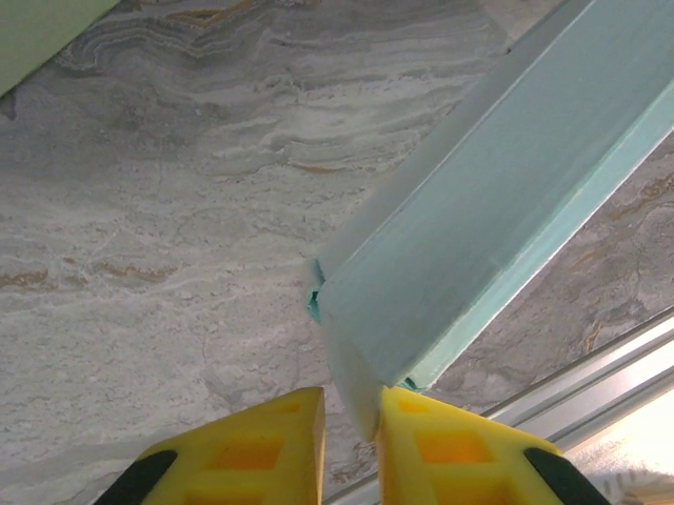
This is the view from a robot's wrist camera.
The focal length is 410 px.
Q1. Checking: how far is the surface at (638, 73) from my camera right now? I need it in millimetres.
A1. 80

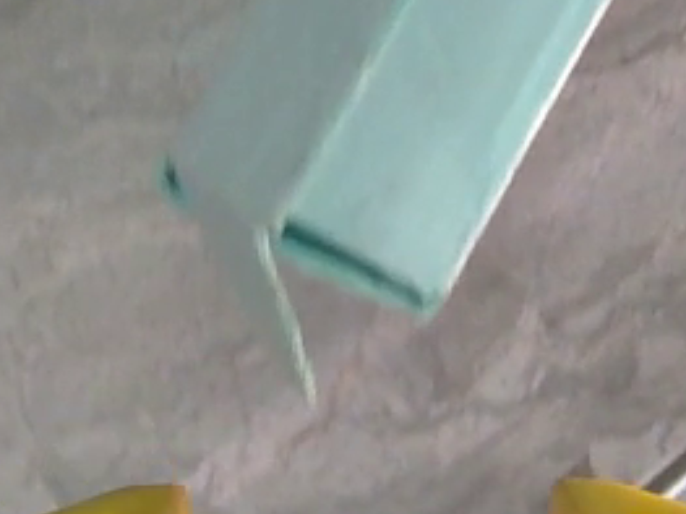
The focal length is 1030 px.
Q2. Checking: how far is the surface at (157, 267) from my camera right now? I need it in millimetres.
A2. 237

